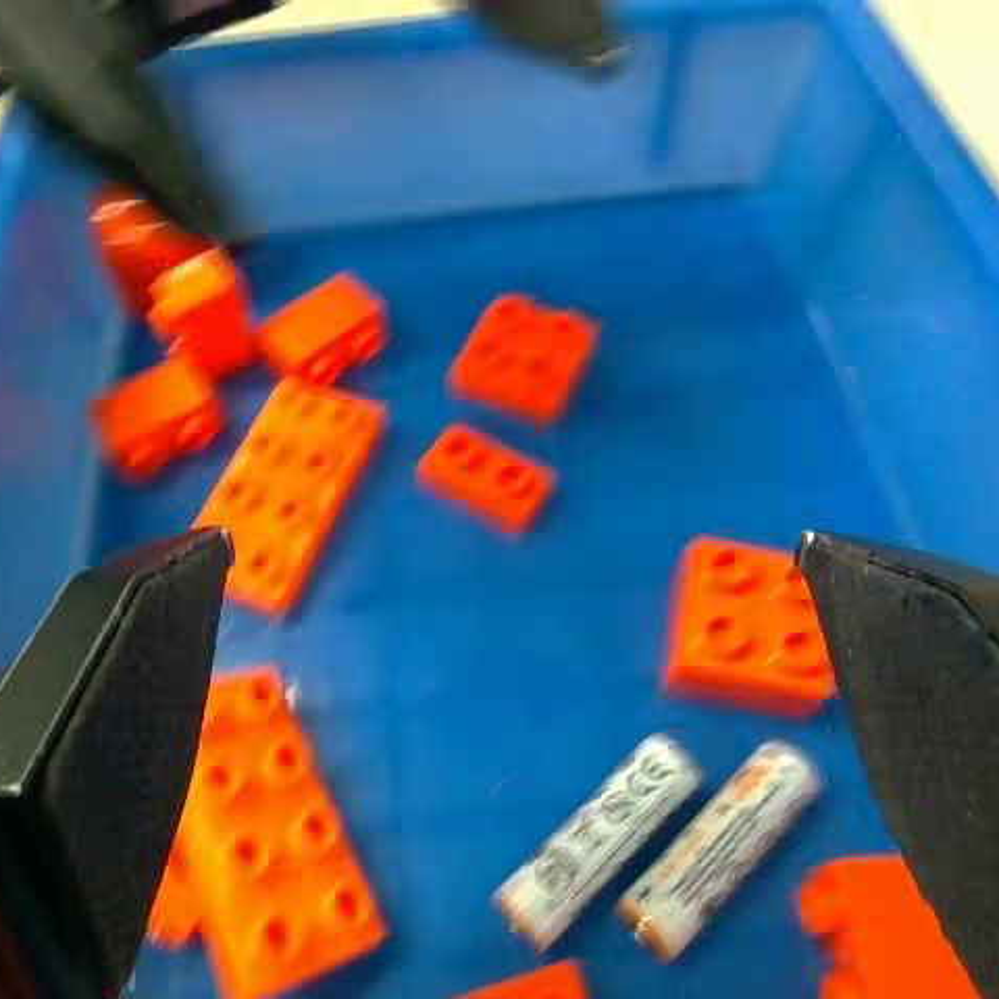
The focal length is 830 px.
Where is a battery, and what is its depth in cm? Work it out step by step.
Location: (654, 781)
Endpoints: (512, 929), (686, 752)
Apparent size = √((686 − 512)² + (929 − 752)²) = 248 px
Physical size ≈ 5.1 cm
Distance = focal length × physical size / apparent size = 830 × 5.1 / 248 = 17.1 cm
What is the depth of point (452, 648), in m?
0.202
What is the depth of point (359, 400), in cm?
23.2
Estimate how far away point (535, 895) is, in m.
0.163
